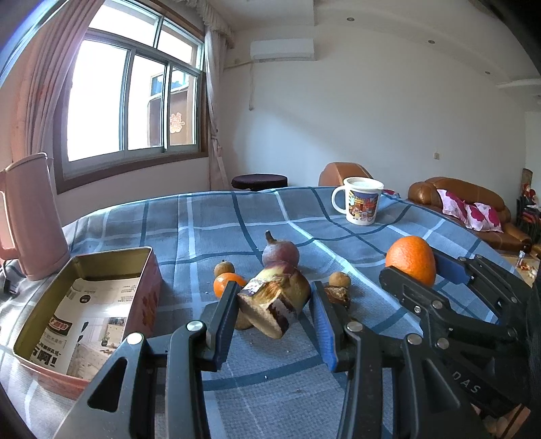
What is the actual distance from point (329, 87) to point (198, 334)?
8.936 ft

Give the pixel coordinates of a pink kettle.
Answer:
[30,216]

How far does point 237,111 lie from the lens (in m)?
2.309

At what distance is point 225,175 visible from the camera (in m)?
2.494

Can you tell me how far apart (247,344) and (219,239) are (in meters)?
0.223

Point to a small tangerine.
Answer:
(225,282)

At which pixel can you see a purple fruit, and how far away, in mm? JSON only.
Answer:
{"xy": [281, 253], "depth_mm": 258}

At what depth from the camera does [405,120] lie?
6.353ft

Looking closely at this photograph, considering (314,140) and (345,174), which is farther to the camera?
(314,140)

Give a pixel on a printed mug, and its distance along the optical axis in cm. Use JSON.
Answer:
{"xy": [360, 201], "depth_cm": 42.6}

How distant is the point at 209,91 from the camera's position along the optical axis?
1877 mm

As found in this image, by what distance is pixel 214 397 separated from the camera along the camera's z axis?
0.373ft

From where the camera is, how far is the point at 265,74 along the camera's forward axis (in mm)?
2043

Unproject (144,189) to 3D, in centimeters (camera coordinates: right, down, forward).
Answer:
(-97.9, -33.3, 135.8)

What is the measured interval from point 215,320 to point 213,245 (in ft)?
0.881

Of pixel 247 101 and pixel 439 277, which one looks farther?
pixel 247 101

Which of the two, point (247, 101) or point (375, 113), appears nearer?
point (375, 113)

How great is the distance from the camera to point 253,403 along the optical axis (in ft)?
0.369

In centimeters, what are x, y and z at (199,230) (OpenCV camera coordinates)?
(-13.9, -0.5, 37.9)

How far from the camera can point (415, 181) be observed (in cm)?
220.8

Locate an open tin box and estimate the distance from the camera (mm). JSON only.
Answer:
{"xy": [112, 253], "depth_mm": 222}

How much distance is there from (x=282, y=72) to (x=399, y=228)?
100.40 inches
